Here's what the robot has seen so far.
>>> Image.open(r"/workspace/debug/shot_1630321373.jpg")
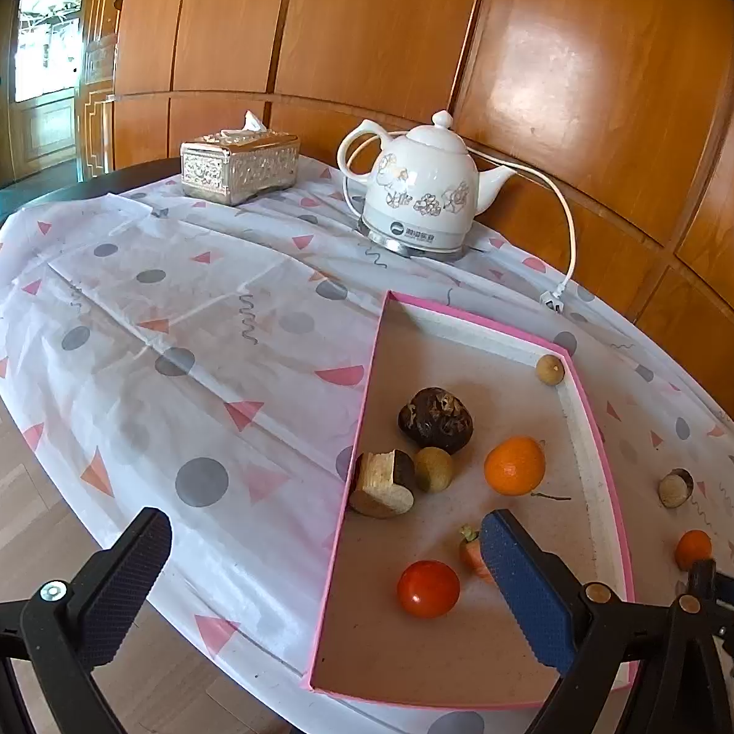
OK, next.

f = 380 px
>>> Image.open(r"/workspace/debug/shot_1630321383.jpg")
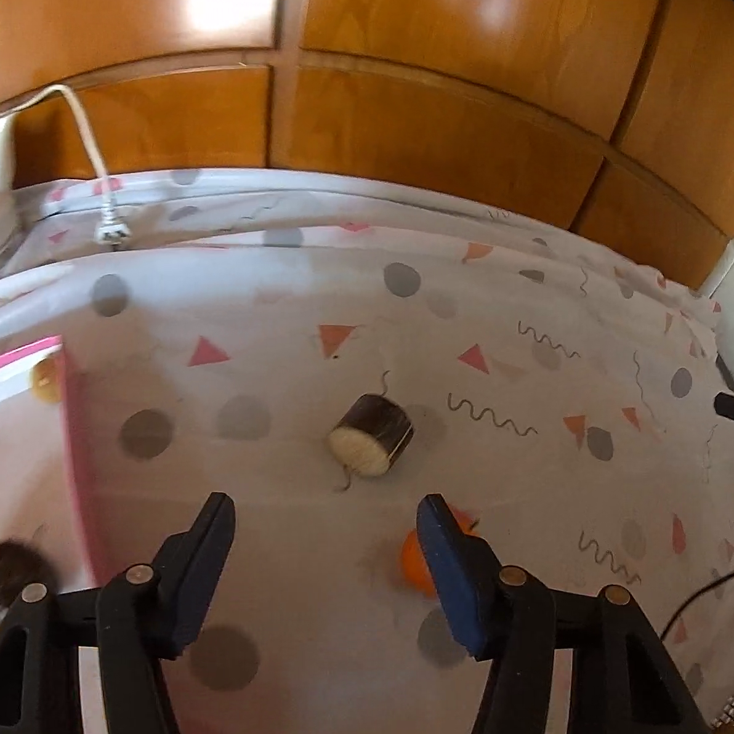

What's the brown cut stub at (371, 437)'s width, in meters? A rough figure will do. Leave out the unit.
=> 0.03
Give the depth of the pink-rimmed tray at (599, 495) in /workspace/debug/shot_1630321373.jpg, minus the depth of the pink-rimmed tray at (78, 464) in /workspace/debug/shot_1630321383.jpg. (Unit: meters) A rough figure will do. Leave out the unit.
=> 0.06
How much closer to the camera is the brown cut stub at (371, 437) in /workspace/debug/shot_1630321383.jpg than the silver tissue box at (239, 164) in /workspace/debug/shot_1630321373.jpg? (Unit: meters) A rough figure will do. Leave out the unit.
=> 0.28
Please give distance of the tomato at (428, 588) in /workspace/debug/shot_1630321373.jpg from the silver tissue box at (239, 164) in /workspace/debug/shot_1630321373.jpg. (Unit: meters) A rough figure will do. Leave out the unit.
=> 0.55
